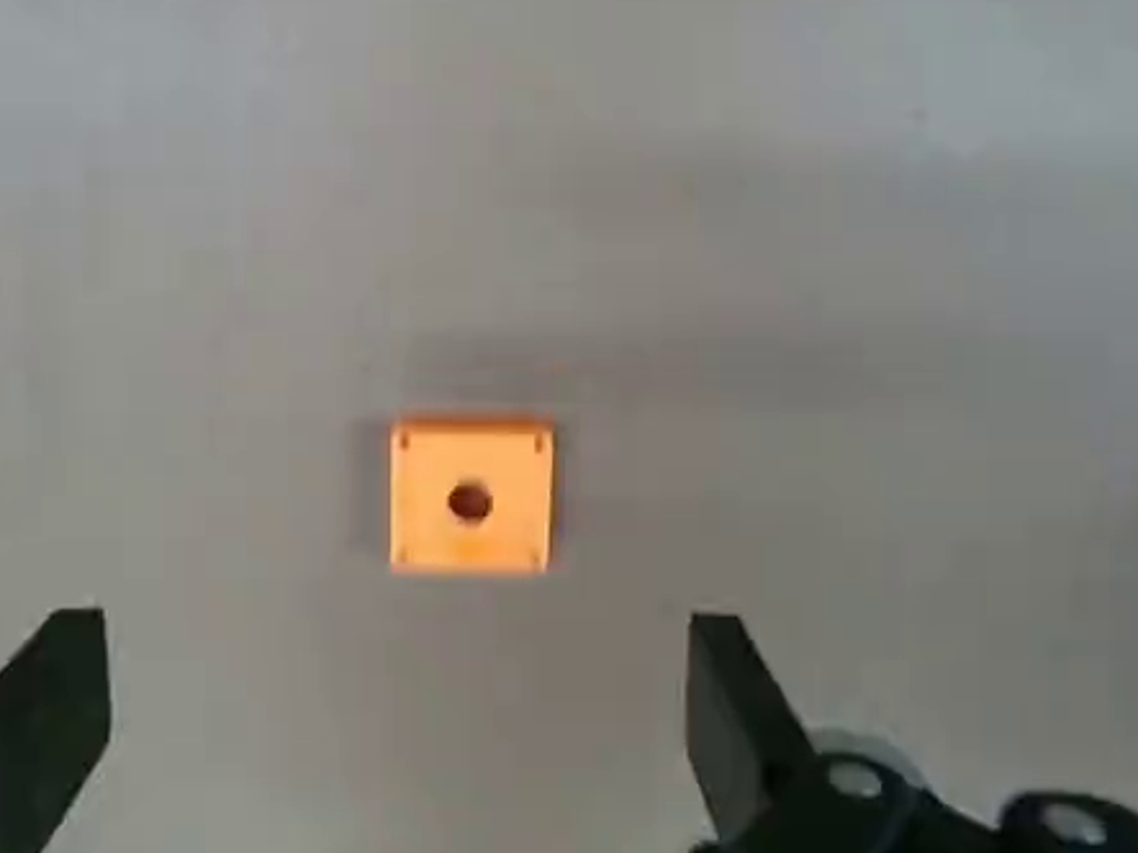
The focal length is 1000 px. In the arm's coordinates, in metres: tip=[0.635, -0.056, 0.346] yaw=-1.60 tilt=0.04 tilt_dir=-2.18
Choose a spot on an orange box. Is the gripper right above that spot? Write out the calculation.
Orange box: pixel (471, 481)
Spot straight below the gripper: (426, 302)
Offset right in the image ≈ 0.020 m
Offset up in the image ≈ -0.084 m
Image right, in the arm's axes = (cos(yaw), sin(yaw)) = (cos(-1.60), sin(-1.60)) = (-0.029, -1.000)
Image up, in the arm's axes = (-sin(yaw), cos(yaw)) = (1.000, -0.029)
Move = offset right * image right + offset up * image up = 0.020 * (-0.029, -1.000) + (-0.084) * (1.000, -0.029) = (-0.085, -0.018) m
Target = tip + move = (0.635, -0.056) + (-0.085, -0.018) = (0.550, -0.074) m
Distance to move = sqrt((-0.085)^2 + (-0.018)^2) = 0.087 m
Lined up (within 0.02 m)? 0.087 >= 0.02, so no
